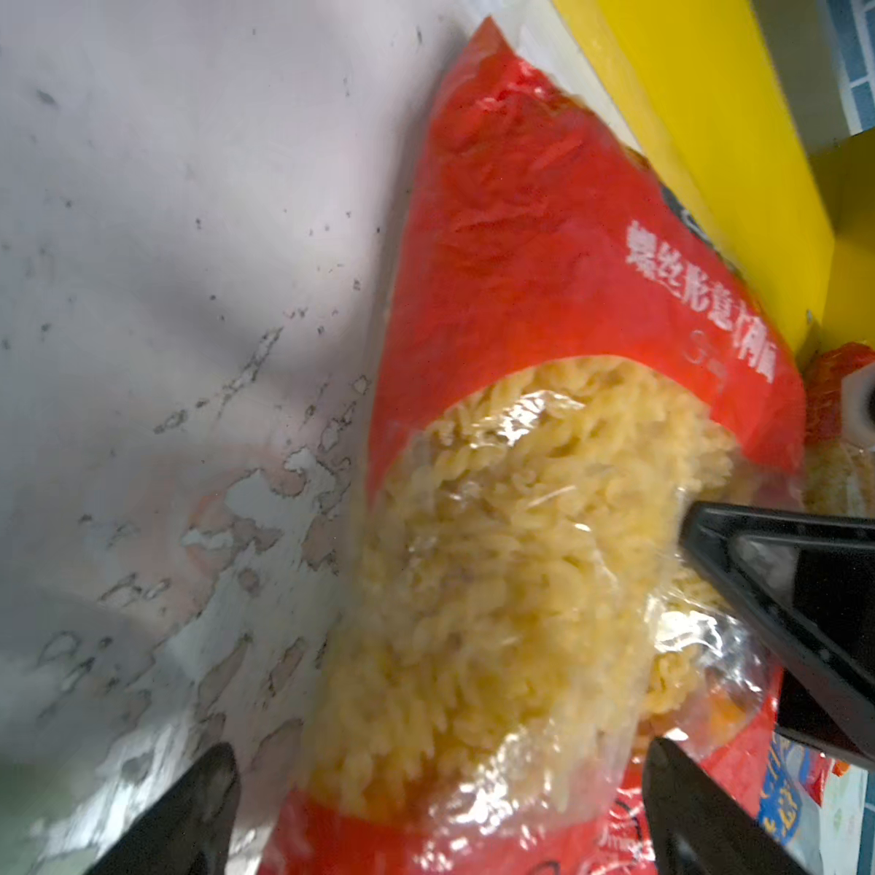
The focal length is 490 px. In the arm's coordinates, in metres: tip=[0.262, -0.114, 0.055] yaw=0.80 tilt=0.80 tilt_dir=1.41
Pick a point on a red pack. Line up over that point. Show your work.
Red pack: pixel (589, 380)
Where the gripper would land: (422, 755)
Error right in the picture ≈ 0.045 m
Error up in the picture ≈ 0.071 m
Picture right, in the arm's axes = (cos(yaw), sin(yaw)) = (cos(0.80), sin(0.80)) = (0.697, 0.717)
Picture up, in the arm's axes = (-sin(yaw), cos(yaw)) = (-0.717, 0.697)
Move = error right × picture right + error up × picture up = 0.045 × (0.697, 0.717) + 0.071 × (-0.717, 0.697) = (-0.020, 0.082) m
New position = tip + move = (0.262, -0.114) + (-0.020, 0.082) = (0.242, -0.032) m
Length of the move = √((-0.020)² + 0.082²) = 0.084 m
Lined up to begin with (within 0.02 m)? 0.084 ≥ 0.02, so no
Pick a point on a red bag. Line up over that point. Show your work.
Red bag: pixel (555, 265)
Where the gripper would land: (422, 755)
Error right in the picture ≈ 0.039 m
Error up in the picture ≈ 0.098 m
Picture right, in the arm's axes = (cos(yaw), sin(yaw)) = (cos(0.80), sin(0.80)) = (0.697, 0.717)
Picture up, in the arm's axes = (-sin(yaw), cos(yaw)) = (-0.717, 0.697)
Move = error right × picture right + error up × picture up = 0.039 × (0.697, 0.717) + 0.098 × (-0.717, 0.697) = (-0.043, 0.096) m
New position = tip + move = (0.262, -0.114) + (-0.043, 0.096) = (0.219, -0.018) m
Length of the move = √((-0.043)² + 0.096²) = 0.105 m
Lined up to begin with (within 0.02 m)? 0.105 ≥ 0.02, so no
